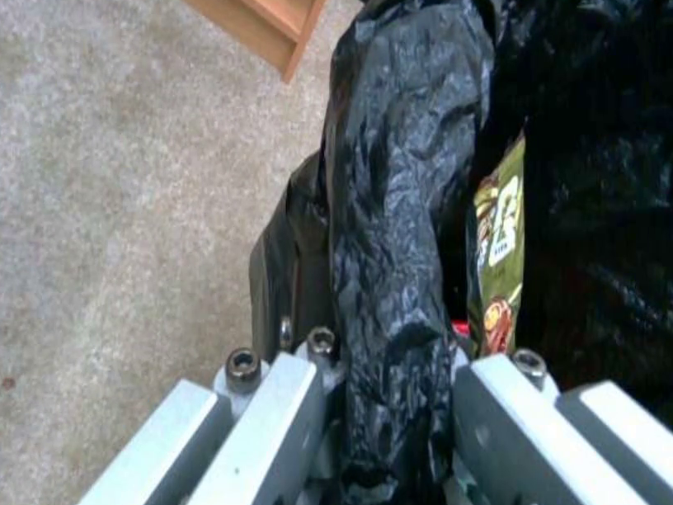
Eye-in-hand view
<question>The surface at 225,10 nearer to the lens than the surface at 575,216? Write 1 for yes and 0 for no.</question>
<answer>0</answer>
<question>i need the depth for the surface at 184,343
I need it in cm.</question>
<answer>39.4</answer>
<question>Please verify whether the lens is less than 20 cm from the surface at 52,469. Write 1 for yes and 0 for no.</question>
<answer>0</answer>
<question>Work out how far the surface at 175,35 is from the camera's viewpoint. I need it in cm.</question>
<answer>54.1</answer>
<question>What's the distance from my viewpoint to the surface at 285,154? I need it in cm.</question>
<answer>56.3</answer>
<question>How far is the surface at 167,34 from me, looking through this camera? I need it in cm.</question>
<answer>53.6</answer>
